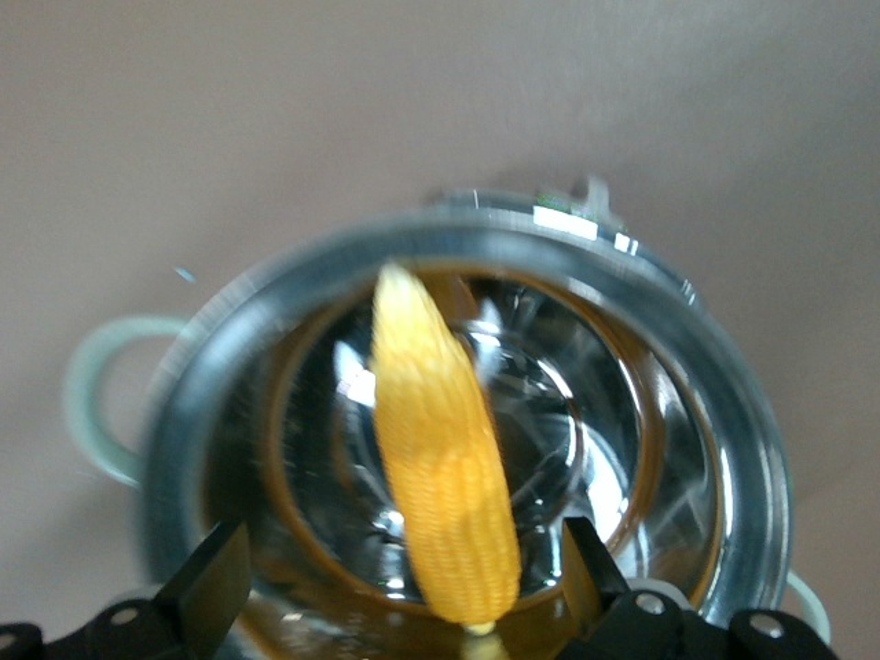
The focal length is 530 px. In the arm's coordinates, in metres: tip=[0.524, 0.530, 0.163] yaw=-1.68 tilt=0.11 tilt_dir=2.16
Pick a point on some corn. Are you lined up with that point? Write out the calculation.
Corn: pixel (440, 455)
Where the gripper would land: (422, 473)
Offset right in the picture ≈ 0.007 m
Offset up in the picture ≈ 0.008 m
Picture right, in the arm's axes = (cos(yaw), sin(yaw)) = (cos(-1.68), sin(-1.68)) = (-0.109, -0.994)
Picture up, in the arm's axes = (-sin(yaw), cos(yaw)) = (0.994, -0.109)
Move = offset right × picture right + offset up × picture up = 0.007 × (-0.109, -0.994) + 0.008 × (0.994, -0.109) = (0.007, -0.008) m
New position = tip + move = (0.524, 0.530) + (0.007, -0.008) = (0.531, 0.522) m
Length of the move = √(0.007² + (-0.008)²) = 0.011 m
Lined up (within 0.02 m)? 0.011 < 0.02, so yes
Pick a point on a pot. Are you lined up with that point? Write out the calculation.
Pot: pixel (722, 414)
Where the gripper would land: (422, 473)
Offset right in the picture ≈ 0.108 m
Offset up in the picture ≈ 0.024 m
Picture right, in the arm's axes = (cos(yaw), sin(yaw)) = (cos(-1.68), sin(-1.68)) = (-0.109, -0.994)
Picture up, in the arm's axes = (-sin(yaw), cos(yaw)) = (0.994, -0.109)
Move = offset right × picture right + offset up × picture up = 0.108 × (-0.109, -0.994) + 0.024 × (0.994, -0.109) = (0.012, -0.110) m
New position = tip + move = (0.524, 0.530) + (0.012, -0.110) = (0.536, 0.420) m
Length of the move = √(0.012² + (-0.110)²) = 0.111 m
Lined up (within 0.02 m)? 0.111 ≥ 0.02, so no
